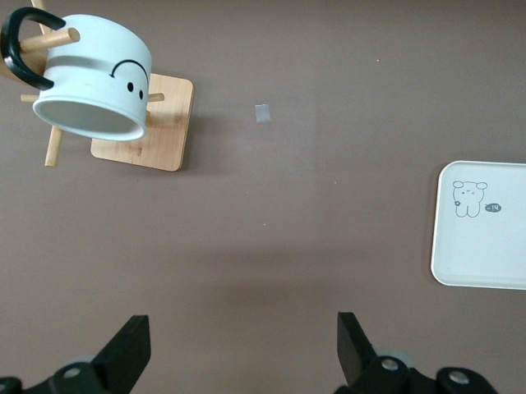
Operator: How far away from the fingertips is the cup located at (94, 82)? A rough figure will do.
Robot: 240 mm
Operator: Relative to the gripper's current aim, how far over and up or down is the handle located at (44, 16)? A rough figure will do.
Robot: 174 mm left / 207 mm up
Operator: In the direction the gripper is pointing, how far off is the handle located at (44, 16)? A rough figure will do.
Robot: 118 mm
